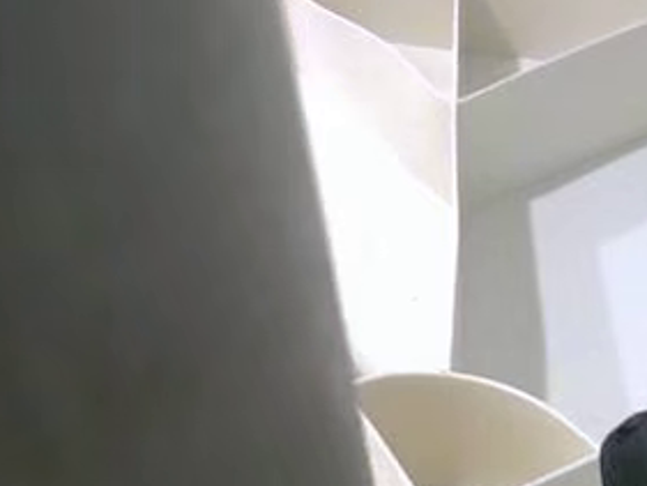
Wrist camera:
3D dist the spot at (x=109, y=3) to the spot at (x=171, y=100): 0.3 inches
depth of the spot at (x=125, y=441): 2.1 inches
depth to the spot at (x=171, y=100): 2.3 inches
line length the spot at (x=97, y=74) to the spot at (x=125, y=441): 0.8 inches
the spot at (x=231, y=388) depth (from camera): 2.3 inches
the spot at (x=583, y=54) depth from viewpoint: 14.1 inches
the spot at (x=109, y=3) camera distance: 2.2 inches
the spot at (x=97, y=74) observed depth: 2.2 inches
